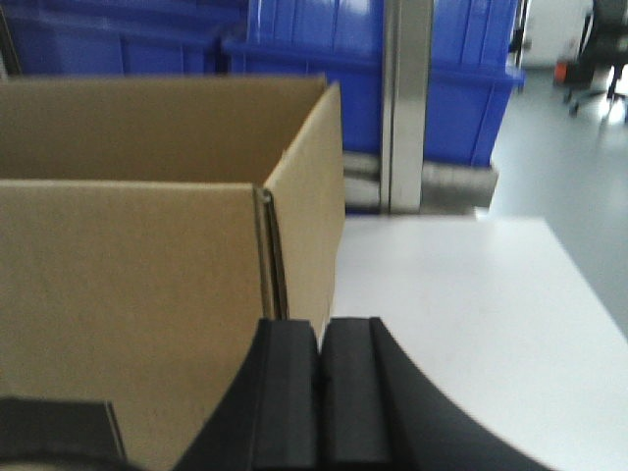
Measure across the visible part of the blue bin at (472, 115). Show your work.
Physical size ≈ 16.5 cm
Edge pixels: (468, 165), (477, 67)
Size in pixels = sqrt((477 - 468)^2 + (165 - 67)^2) = 98 px
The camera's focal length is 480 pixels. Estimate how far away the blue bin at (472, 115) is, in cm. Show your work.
Depth = focal length * physical size / size in pixels = 480 * 16.5 / 98 = 80.8 cm
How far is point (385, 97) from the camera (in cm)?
75.0
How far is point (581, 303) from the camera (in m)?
0.569
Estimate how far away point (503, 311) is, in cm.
56.0
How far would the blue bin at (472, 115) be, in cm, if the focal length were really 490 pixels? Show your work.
Depth = focal length * physical size / size in pixels = 490 * 16.5 / 98 = 82.5 cm
